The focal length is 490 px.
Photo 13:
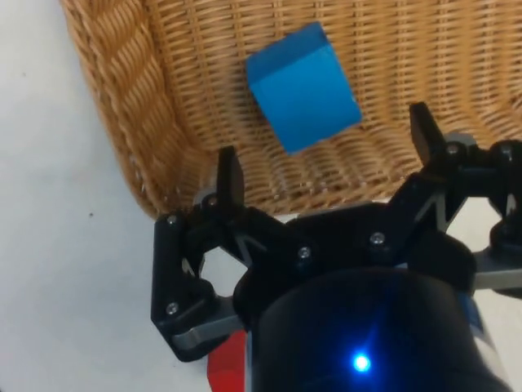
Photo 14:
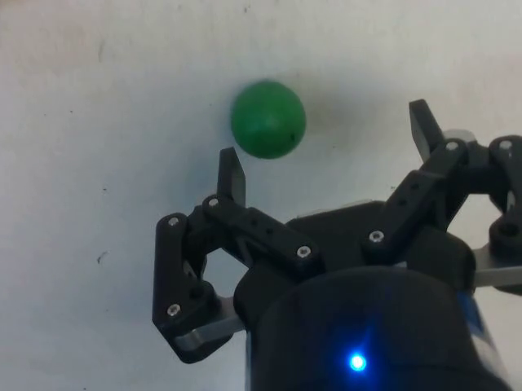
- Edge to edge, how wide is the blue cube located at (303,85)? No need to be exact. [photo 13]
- Approximately 0.05 m.
